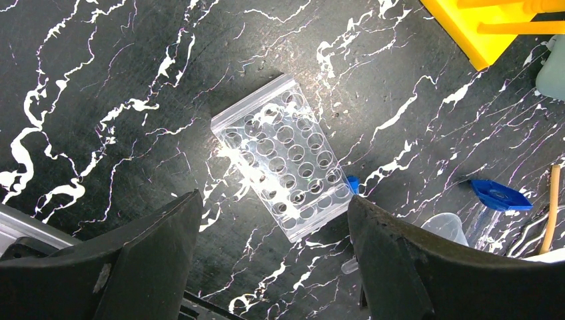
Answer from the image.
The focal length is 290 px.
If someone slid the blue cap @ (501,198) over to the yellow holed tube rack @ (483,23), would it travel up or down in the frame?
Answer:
up
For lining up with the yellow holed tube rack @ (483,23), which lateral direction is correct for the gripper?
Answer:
right
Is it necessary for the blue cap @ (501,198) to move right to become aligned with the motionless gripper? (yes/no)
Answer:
no
